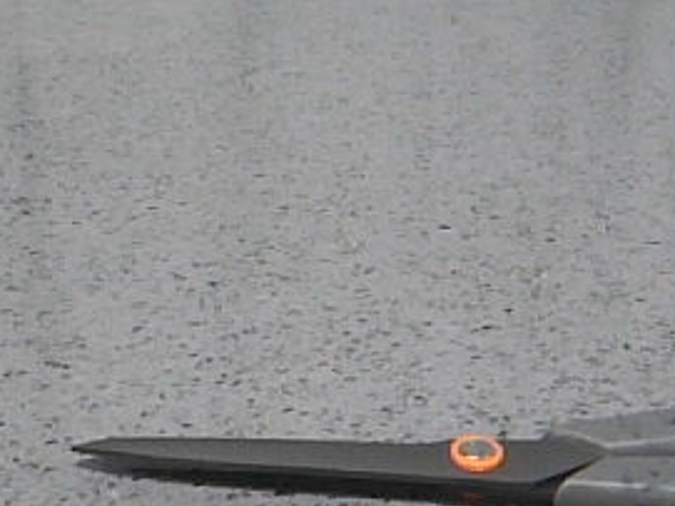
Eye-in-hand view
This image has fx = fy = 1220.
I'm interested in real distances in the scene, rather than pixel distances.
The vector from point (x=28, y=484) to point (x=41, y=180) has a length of 6.2 inches.
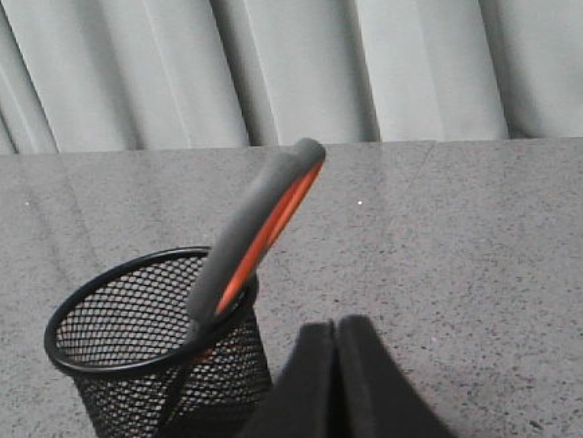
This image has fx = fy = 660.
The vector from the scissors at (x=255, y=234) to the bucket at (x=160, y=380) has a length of 3.1 inches.
